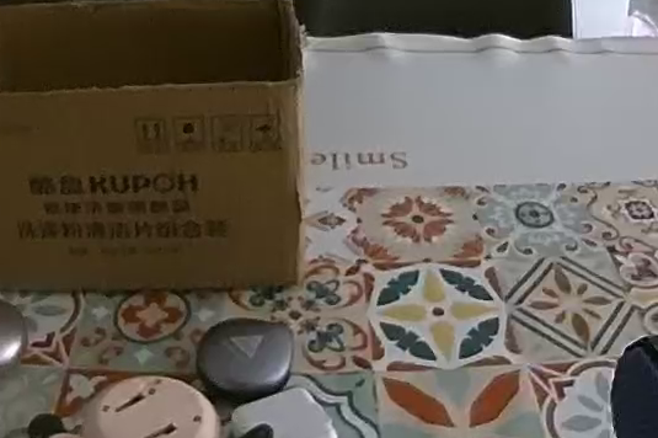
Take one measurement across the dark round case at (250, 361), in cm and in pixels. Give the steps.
Actual size ≈ 5.5 cm
Opposite edges: (194, 361), (293, 361)
Size in the image = 293 - 194 = 99 px
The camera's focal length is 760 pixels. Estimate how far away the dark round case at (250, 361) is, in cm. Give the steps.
Depth = focal length * actual size / size in the image = 760 * 5.5 / 99 = 42.2 cm
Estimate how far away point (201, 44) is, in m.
0.55
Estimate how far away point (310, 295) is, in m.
0.49
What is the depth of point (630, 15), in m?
1.76
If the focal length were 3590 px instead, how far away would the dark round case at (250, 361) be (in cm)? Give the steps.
Depth = focal length * actual size / size in the image = 3590 * 5.5 / 99 = 199.4 cm
